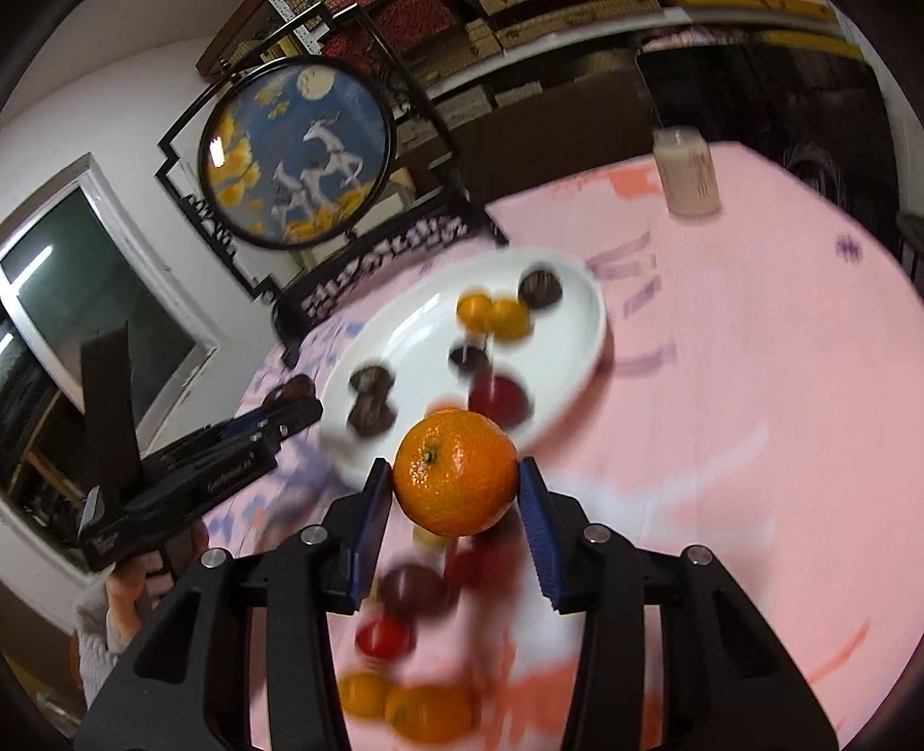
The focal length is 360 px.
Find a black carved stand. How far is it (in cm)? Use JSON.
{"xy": [444, 215], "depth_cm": 48.8}
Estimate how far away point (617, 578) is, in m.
0.062
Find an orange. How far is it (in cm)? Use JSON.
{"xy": [457, 473], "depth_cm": 10.9}
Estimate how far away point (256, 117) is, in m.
0.344
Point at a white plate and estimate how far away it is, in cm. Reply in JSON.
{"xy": [412, 335], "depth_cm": 36.8}
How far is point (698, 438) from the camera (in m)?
0.159
